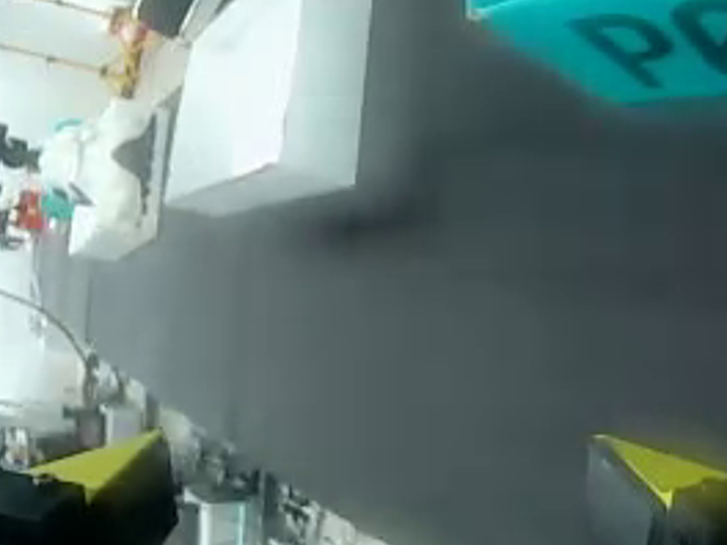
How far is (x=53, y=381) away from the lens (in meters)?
3.89

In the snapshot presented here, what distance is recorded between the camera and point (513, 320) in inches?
17.84

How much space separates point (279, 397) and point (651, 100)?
1.837ft

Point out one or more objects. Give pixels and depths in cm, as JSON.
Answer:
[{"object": "white box", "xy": [282, 75], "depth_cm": 60.9}]

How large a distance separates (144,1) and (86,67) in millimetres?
3066

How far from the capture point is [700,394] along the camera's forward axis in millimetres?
323

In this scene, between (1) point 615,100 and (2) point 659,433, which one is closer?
(2) point 659,433

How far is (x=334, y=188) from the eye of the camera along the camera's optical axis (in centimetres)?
66.9

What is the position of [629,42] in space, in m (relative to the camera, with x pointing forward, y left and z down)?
(0.285, -0.150, -0.128)

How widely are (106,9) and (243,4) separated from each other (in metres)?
4.41

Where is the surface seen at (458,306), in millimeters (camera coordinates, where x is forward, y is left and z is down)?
(502, -82, 30)

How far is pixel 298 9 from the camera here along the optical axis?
1.958 ft

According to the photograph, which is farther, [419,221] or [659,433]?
[419,221]

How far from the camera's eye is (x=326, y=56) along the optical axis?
2.030 ft

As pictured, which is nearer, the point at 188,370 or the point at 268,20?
the point at 268,20

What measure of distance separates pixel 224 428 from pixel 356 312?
373 millimetres

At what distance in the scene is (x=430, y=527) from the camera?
49.9 cm

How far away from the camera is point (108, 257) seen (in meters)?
1.48
